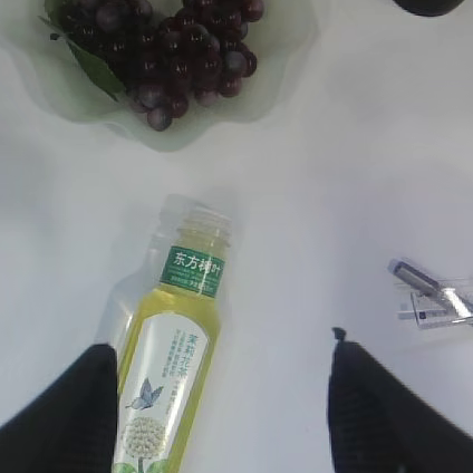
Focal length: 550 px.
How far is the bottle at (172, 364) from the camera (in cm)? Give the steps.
Real size ≈ 5.6 cm
Opposite edges: (123, 350), (205, 374)
Apparent size = √((205 - 123)² + (374 - 350)²) = 85 px
Distance from the camera = focal length × real size / apparent size = 550 × 5.6 / 85 = 36.2 cm
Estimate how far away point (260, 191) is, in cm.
43.1
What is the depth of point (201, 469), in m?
0.403
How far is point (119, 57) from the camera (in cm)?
37.8
